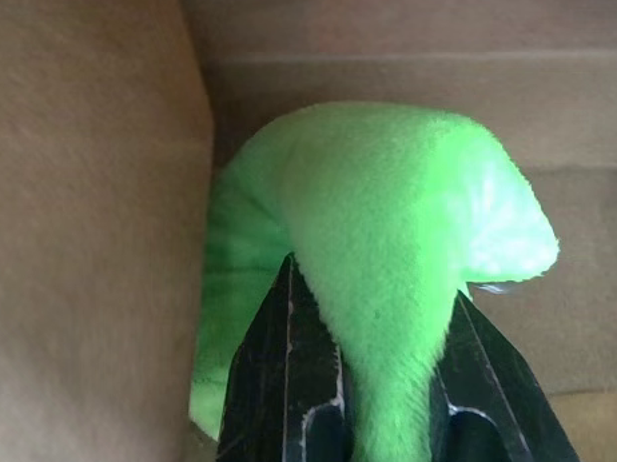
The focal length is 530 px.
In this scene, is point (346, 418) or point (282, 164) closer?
point (346, 418)

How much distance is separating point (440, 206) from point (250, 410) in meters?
0.04

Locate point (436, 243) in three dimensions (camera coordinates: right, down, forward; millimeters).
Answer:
(16, 2, 68)

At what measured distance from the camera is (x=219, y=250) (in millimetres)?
103

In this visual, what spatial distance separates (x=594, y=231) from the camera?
0.612 ft

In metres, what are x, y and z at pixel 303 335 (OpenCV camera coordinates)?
(-0.001, 0.013, 0.067)

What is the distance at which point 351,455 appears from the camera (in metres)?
0.06

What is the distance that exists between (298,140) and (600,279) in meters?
0.14

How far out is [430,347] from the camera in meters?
0.06

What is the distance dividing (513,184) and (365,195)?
37mm

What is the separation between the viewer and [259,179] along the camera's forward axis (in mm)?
96

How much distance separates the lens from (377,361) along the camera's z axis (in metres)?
0.06

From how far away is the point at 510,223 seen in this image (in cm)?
9.3

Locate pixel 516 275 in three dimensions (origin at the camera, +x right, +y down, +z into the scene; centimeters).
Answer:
(4.2, 0.9, 10.7)

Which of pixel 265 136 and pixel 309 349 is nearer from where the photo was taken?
pixel 309 349

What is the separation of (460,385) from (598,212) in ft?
0.52

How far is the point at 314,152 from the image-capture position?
81 mm

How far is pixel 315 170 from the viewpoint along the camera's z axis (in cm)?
7.7

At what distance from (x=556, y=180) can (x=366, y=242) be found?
0.15m

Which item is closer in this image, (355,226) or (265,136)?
(355,226)
